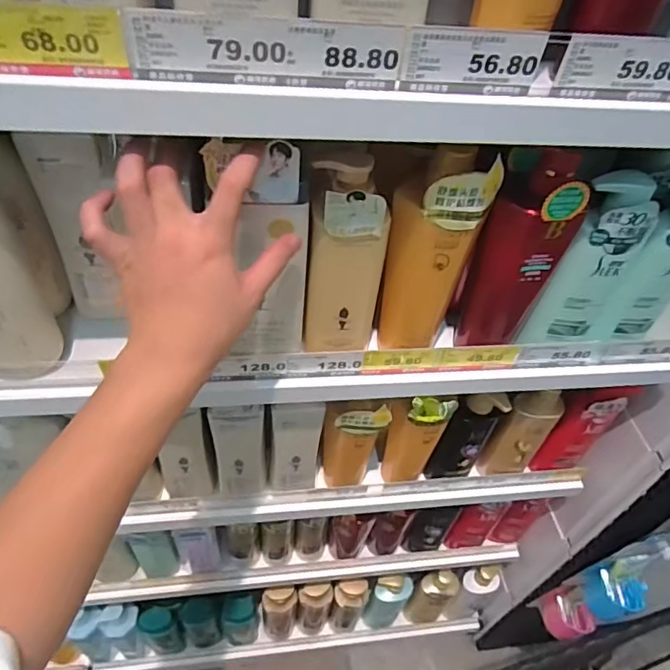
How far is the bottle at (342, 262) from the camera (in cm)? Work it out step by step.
Edges: (353, 149), (343, 351)
True size ≈ 19.0 cm
Apparent size = sqrt((353 - 343)^2 + (351 - 149)^2) = 202 px
Focal length ≈ 520 px
Depth = focal length * true size / apparent size = 520 * 19.0 / 202 = 48.9 cm
